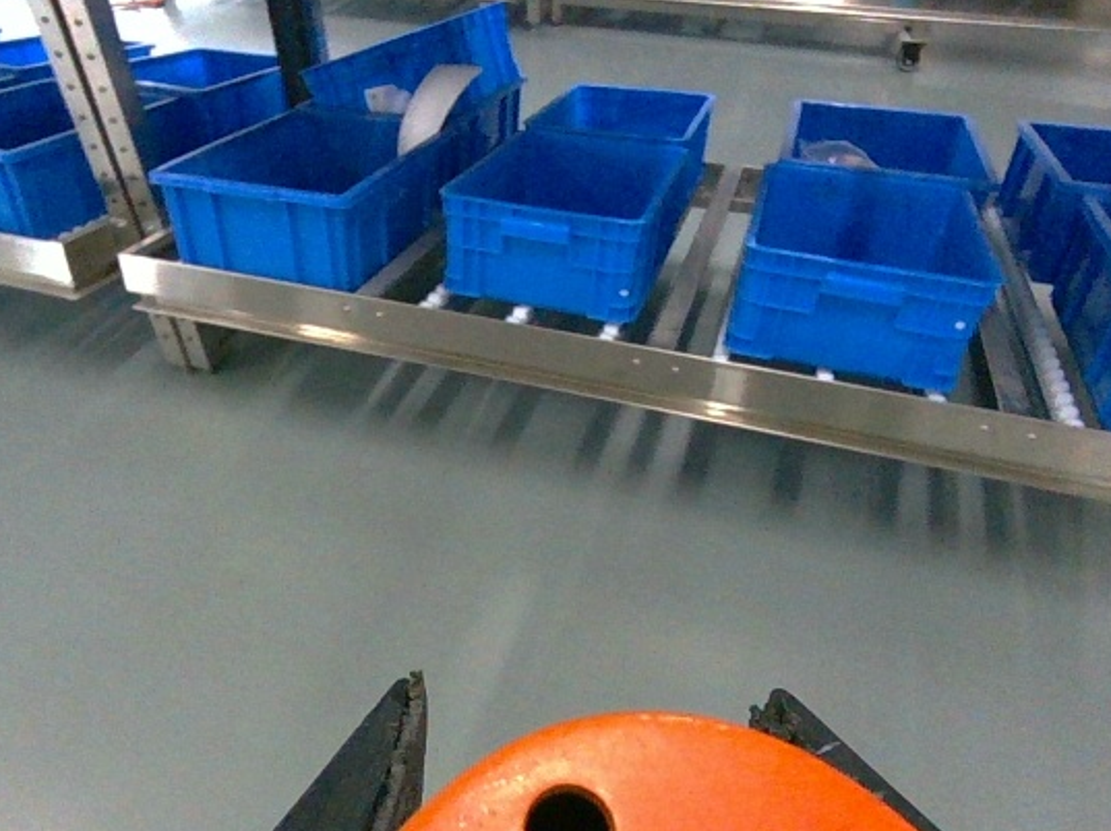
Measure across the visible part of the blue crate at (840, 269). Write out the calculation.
Physical size ≈ 31.5 cm
Edge pixels: (746, 251), (992, 298)
Size in the image = √((992 - 746)² + (298 - 251)²) = 250 px
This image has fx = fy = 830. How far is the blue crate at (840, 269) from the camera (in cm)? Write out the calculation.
Depth = focal length · physical size / size in the image = 830 · 31.5 / 250 = 104.6 cm
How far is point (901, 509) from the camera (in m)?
1.452
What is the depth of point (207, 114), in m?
1.812
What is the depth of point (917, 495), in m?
1.475
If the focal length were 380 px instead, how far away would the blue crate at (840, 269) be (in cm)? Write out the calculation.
Depth = focal length · physical size / size in the image = 380 · 31.5 / 250 = 47.9 cm
